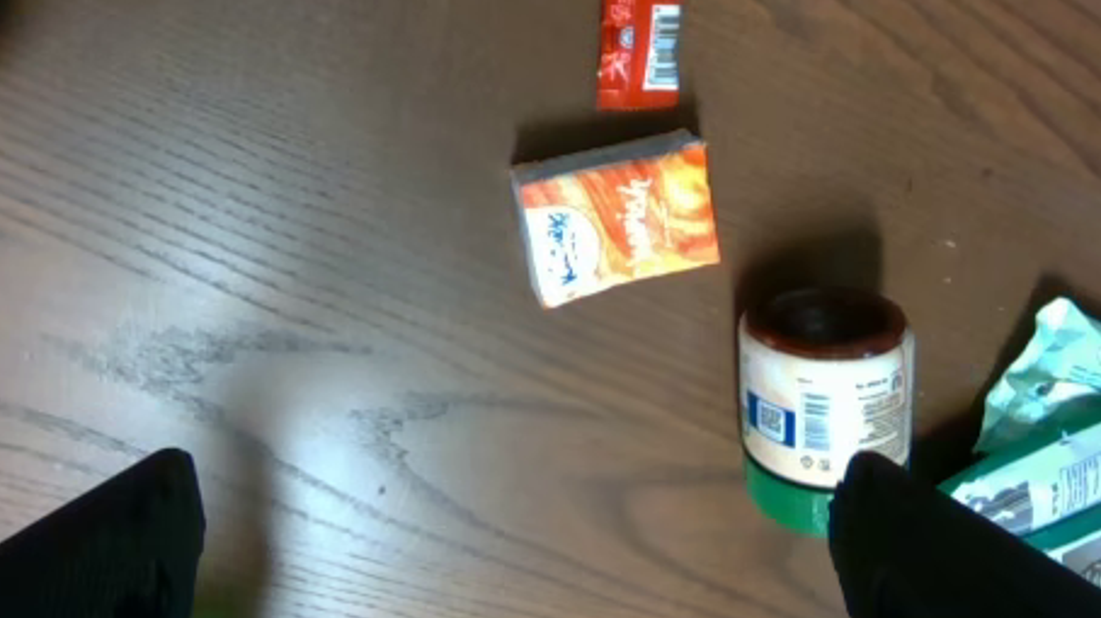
A ruler laid along the small jar would read about 99 millimeters.
In reality, the orange packet is 72 millimeters wide.
The true width of the small jar is 63 millimeters.
The estimated depth of the small jar from the camera is 303 millimeters.
